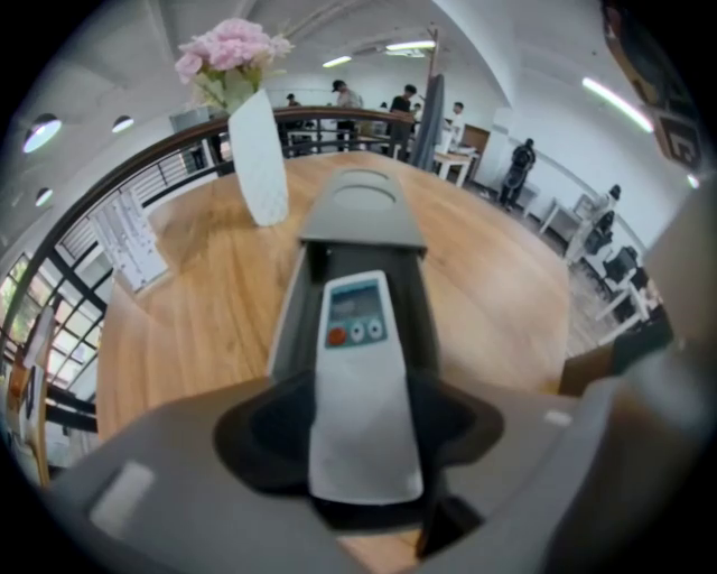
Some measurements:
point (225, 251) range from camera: 23 cm
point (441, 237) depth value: 29 cm
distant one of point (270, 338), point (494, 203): Point (494, 203)
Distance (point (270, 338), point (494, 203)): 425 cm
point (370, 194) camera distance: 22 cm
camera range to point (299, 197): 34 cm
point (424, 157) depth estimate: 99 cm
